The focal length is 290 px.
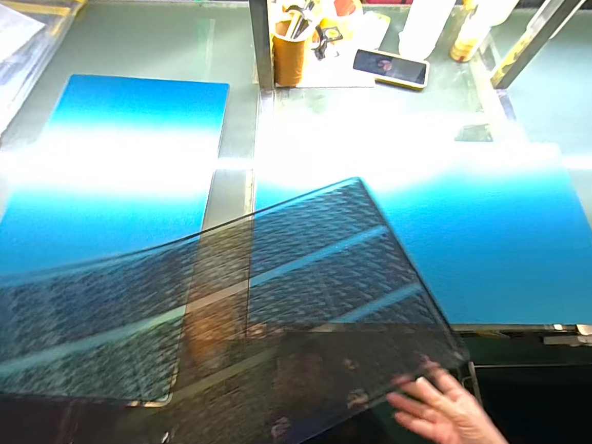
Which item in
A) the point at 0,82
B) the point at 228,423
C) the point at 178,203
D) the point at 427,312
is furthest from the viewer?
the point at 0,82

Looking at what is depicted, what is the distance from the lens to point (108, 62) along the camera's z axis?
633 mm

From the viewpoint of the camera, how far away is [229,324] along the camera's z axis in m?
0.431

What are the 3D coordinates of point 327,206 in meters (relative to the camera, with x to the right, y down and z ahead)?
(0.055, -0.028, 0.511)

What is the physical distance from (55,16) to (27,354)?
77.0 cm

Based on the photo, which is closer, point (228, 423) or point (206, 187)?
point (228, 423)

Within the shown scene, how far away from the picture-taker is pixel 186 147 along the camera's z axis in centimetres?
55.8

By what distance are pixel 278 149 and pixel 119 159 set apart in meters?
0.300

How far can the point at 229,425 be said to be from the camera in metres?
0.387

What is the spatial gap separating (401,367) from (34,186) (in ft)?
2.263

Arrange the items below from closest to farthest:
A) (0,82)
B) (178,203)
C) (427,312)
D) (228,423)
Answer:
(228,423) < (427,312) < (178,203) < (0,82)

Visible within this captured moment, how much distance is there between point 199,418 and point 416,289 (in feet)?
1.190

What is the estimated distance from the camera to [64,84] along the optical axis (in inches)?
23.90

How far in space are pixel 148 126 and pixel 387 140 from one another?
511mm

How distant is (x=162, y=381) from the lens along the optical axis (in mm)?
396

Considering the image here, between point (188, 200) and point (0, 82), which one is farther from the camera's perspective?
point (0, 82)

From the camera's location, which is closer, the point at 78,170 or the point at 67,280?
the point at 67,280

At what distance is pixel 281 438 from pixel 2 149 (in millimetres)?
707

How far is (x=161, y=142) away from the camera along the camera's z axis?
1.851 feet

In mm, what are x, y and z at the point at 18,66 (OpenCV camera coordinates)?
(-588, -329, 612)

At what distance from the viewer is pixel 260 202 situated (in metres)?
0.517

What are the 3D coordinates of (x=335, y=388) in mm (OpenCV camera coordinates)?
(57, 238, 412)

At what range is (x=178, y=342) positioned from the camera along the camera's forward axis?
0.418 metres
